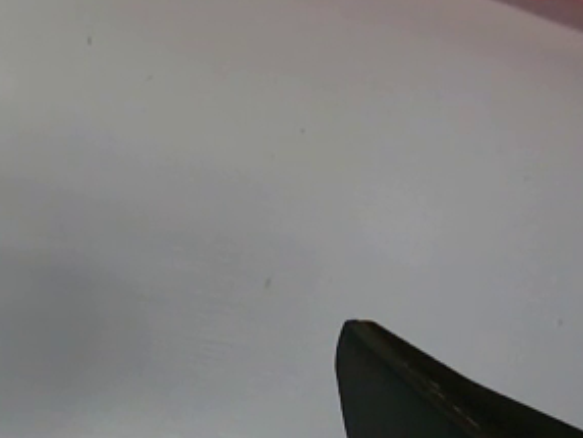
At what distance from the camera does point x=17, y=414 appear?
Options: 70.1 cm | 48.0 cm | 32.8 cm | 102.4 cm
32.8 cm
How far away does point x=170, y=278 sit from the point where this was shot?
Options: 11.7 cm | 6.7 cm | 35.6 cm | 20.4 cm
35.6 cm
Quick one: depth of point x=29, y=180?
Options: 89.4 cm | 19.1 cm | 53.5 cm | 32.0 cm
32.0 cm
